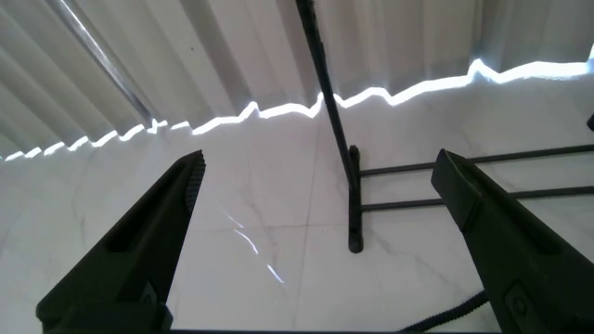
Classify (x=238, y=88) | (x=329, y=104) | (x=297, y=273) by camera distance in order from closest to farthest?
(x=329, y=104), (x=297, y=273), (x=238, y=88)

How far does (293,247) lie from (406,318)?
357 millimetres

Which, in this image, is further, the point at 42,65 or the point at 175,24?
the point at 42,65

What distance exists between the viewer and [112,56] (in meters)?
1.311

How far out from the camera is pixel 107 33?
1.212 m

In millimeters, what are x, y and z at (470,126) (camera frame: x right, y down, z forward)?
(610, -142, 1016)

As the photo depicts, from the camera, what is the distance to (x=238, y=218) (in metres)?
1.050

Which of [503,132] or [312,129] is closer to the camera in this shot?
[503,132]

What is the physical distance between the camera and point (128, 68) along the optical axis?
4.350 feet

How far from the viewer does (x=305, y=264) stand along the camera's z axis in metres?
0.873

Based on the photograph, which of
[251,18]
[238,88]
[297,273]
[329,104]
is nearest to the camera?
[329,104]

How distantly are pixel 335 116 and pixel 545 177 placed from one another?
2.060 ft

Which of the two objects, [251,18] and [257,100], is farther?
[257,100]

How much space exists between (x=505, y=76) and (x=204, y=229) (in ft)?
3.981

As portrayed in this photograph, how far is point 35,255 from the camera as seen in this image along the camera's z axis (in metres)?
1.210

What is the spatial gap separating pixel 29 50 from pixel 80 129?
45.4cm

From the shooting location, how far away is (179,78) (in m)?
1.313

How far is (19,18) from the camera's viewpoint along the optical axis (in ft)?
4.030

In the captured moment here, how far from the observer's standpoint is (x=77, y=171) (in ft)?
4.990

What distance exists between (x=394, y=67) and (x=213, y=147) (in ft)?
2.641

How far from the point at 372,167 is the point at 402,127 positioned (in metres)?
0.206

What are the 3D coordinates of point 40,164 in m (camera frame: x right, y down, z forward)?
(-1.377, -0.021, 1.672)

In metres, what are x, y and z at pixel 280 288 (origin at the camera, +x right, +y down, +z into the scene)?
(-0.027, 0.337, 0.852)
